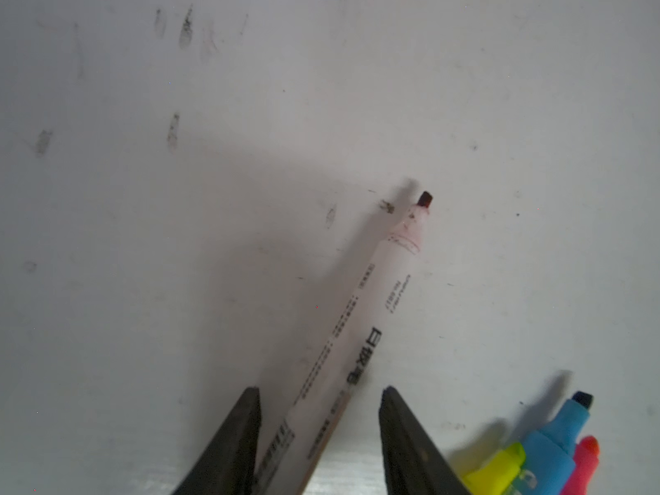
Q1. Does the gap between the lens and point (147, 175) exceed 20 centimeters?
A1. No

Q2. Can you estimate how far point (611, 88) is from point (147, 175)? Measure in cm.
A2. 22.0 centimeters

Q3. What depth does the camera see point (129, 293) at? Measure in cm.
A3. 9.0 centimeters or so.

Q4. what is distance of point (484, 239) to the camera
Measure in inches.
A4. Roughly 4.8 inches from the viewpoint.

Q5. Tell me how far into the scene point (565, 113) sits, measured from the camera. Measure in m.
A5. Approximately 0.138 meters.

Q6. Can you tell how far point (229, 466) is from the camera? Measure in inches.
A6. 2.6 inches or so.

